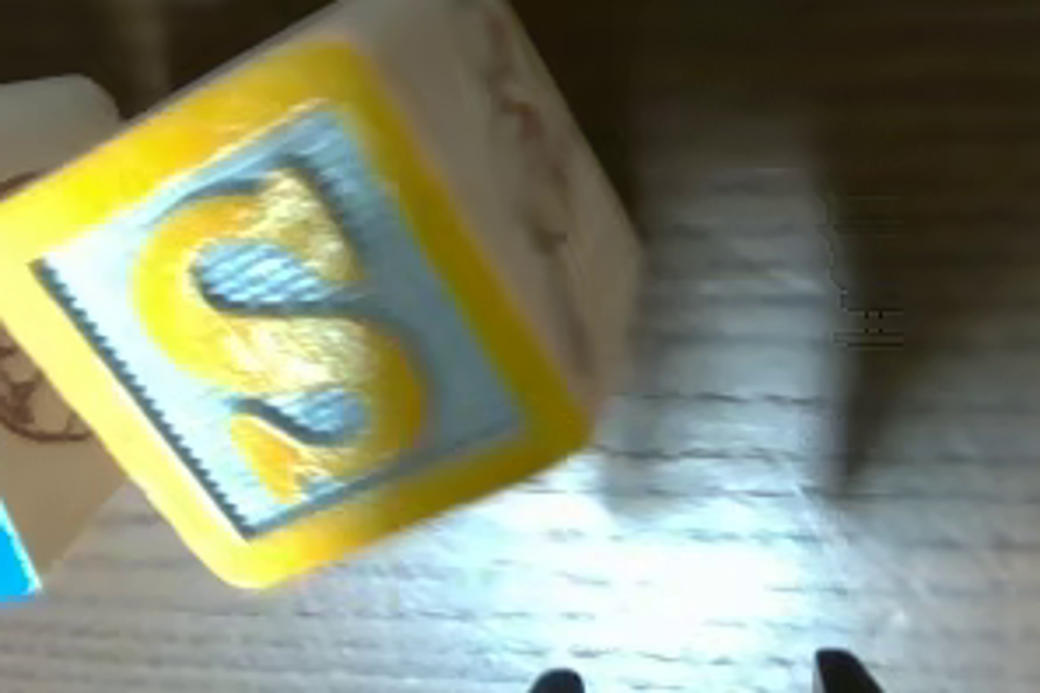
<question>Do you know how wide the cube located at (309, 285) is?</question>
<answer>3.9cm</answer>
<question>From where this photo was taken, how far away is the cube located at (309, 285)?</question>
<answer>6.8cm</answer>
